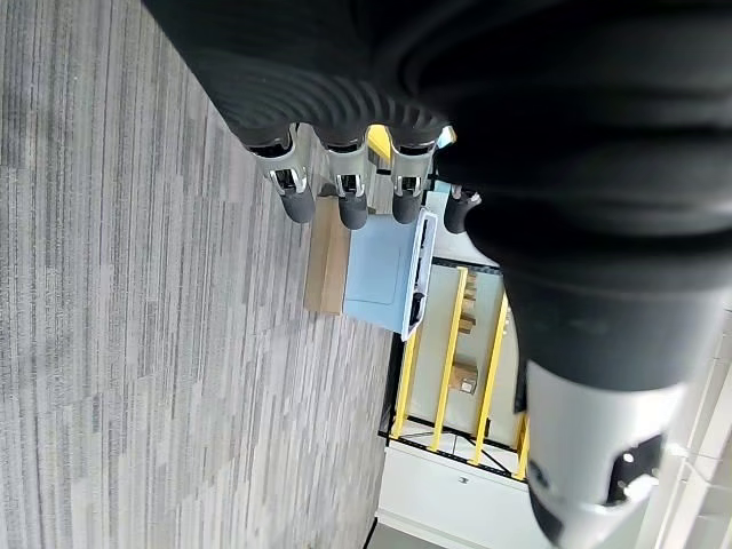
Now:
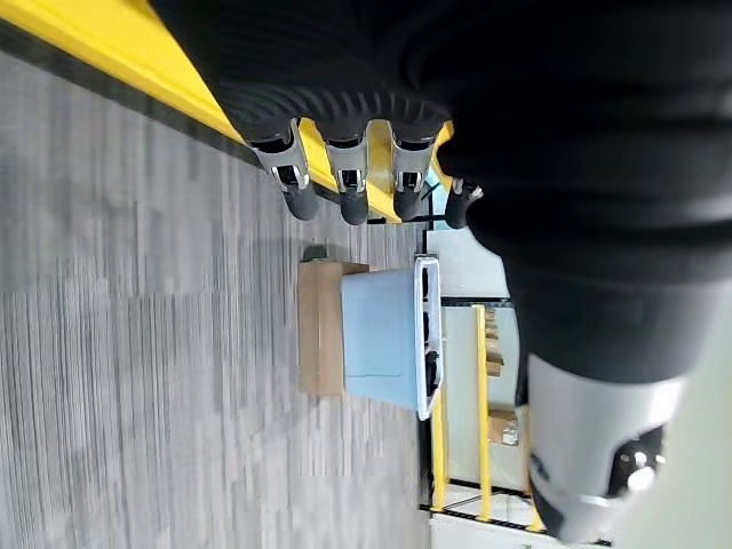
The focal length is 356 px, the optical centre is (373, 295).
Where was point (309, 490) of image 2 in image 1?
[298, 387]
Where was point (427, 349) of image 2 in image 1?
[415, 289]
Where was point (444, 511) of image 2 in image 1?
[399, 439]
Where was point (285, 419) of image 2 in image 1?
[289, 325]
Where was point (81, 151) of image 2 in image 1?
[179, 68]
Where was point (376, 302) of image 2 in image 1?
[381, 240]
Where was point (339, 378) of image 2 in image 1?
[338, 300]
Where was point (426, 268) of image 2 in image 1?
[426, 219]
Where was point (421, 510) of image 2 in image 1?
[380, 436]
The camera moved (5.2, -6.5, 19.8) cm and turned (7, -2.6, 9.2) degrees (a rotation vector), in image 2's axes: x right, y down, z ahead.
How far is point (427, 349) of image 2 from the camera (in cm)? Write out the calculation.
Match in image 1: (415, 289)
Lens distortion: small
With the camera's turn undone = (415, 289) rotated by (-7, 2.6, -9.2) degrees = (434, 325)
Shift in y = 325 − 349 = -24 px
Pixels from centre = 325 − 295 = 30 px
Depth = (focal length × move down − pixels from centre × move ahead) / shift = (356 × (-6.5) − 30 × 19.8) / (-24) = (-2314 − 594) / (-24) = -2908 / (-24) = 121.2 cm
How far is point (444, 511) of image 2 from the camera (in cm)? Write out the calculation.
Match in image 1: (399, 439)
Lens distortion: small
With the camera's turn undone = (399, 439) rotated by (-7, 2.6, -9.2) degrees = (445, 485)
Shift in y = 485 − 511 = -26 px
Pixels from centre = 485 − 295 = 190 px
Depth = (focal length × move down − pixels from centre × move ahead) / shift = (356 × (-6.5) − 190 × 19.8) / (-26) = (-2314 − 3762) / (-26) = -6076 / (-26) = 233.7 cm
